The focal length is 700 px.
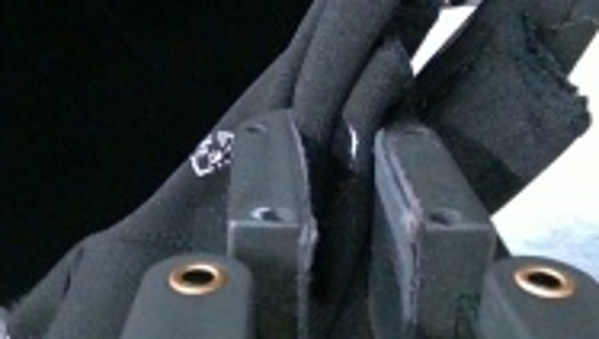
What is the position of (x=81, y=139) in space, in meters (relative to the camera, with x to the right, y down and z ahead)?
(-0.328, -0.046, 1.028)

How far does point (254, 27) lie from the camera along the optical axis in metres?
1.045

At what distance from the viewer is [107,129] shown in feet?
3.409

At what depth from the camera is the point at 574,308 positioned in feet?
0.218

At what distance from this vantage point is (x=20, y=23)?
0.894 m

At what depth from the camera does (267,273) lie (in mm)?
76

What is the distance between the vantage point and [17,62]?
36.27 inches

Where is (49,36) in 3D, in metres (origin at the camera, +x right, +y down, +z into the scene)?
(-0.341, -0.181, 0.920)

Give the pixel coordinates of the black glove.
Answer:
(382,36)

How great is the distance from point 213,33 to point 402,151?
96.5 centimetres

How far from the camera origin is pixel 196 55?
1.032 m

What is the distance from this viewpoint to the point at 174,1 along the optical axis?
0.968 metres
